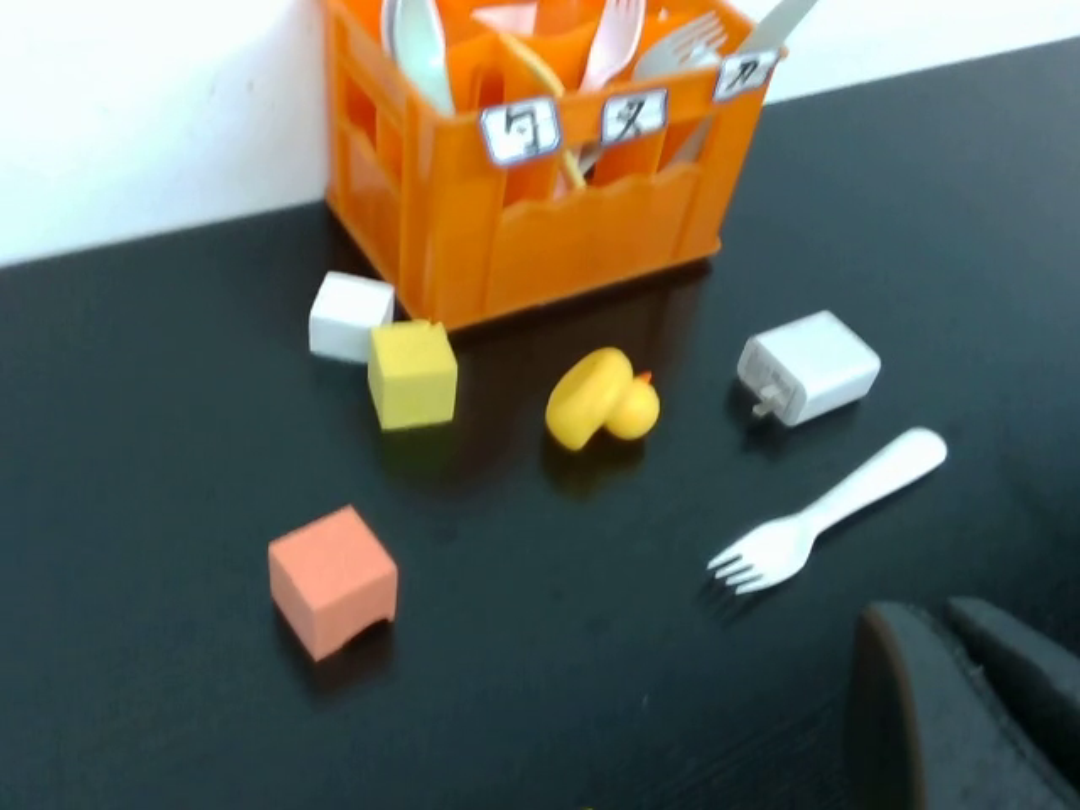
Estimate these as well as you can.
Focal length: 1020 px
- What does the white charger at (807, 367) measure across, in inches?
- 2.5 inches
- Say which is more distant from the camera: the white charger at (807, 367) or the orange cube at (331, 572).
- the white charger
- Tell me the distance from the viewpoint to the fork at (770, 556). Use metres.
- 0.462 metres
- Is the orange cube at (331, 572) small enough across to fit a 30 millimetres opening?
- no
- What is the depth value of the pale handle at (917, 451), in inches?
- 20.4 inches
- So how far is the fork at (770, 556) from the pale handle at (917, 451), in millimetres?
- 112 millimetres
